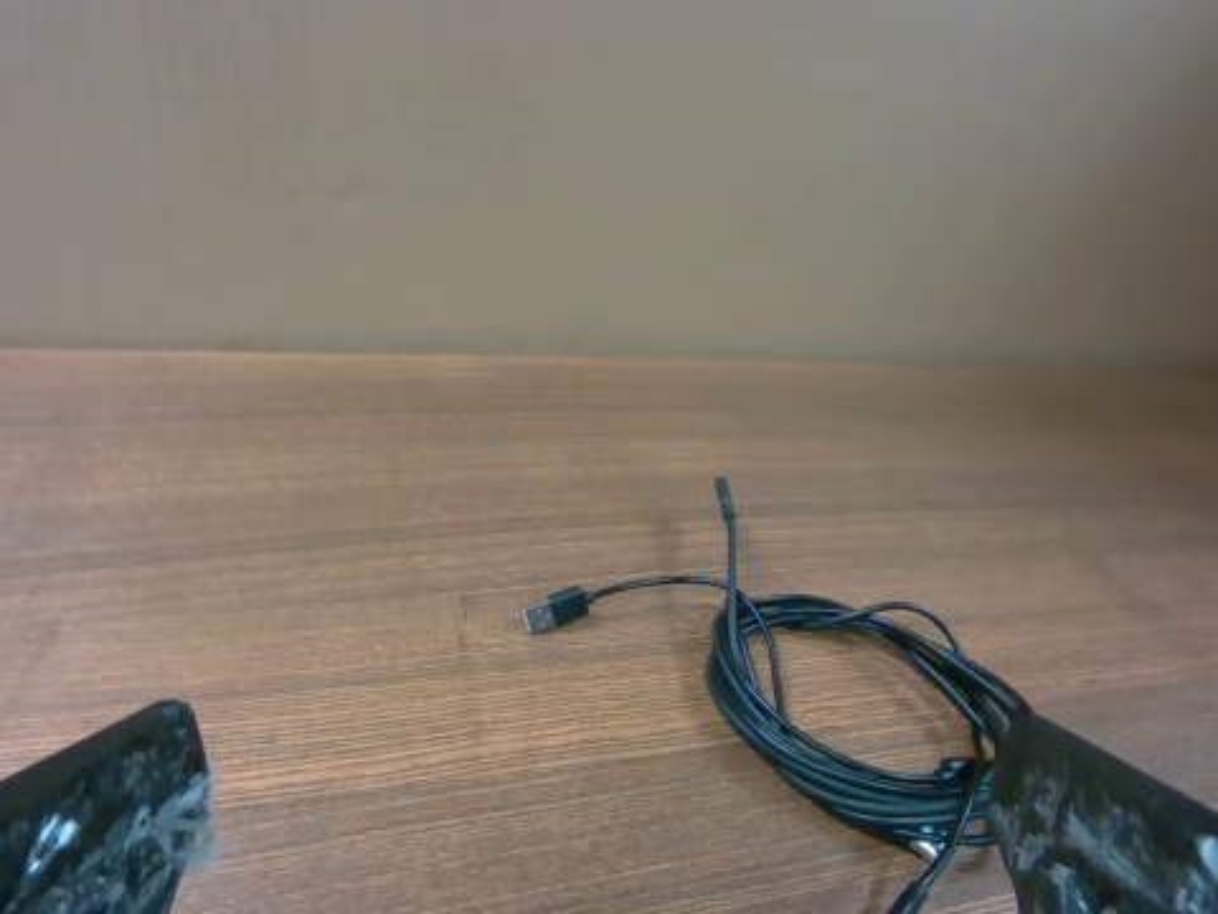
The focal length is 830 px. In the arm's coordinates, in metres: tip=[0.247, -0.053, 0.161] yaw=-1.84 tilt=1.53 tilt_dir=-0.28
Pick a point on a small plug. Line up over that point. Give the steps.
Small plug: pixel (562, 608)
Going straight down, the gripper lands: below the picture
Offset right in the picture ~ -0.002 m
Offset up in the picture ~ 0.226 m
Picture right, in the arm's axes = (cos(yaw), sin(yaw)) = (cos(-1.84), sin(-1.84)) = (-0.266, -0.964)
Picture up, in the arm's axes = (-sin(yaw), cos(yaw)) = (0.964, -0.266)
Move = offset right * picture right + offset up * picture up = -0.002 * (-0.266, -0.964) + 0.226 * (0.964, -0.266) = (0.218, -0.058) m
New position = tip + move = (0.247, -0.053) + (0.218, -0.058) = (0.465, -0.111) m
Distance to move = sqrt(0.218**2 + (-0.058)**2) = 0.226 m
Lined up already (within 0.02 m)? 0.226 >= 0.02, so no
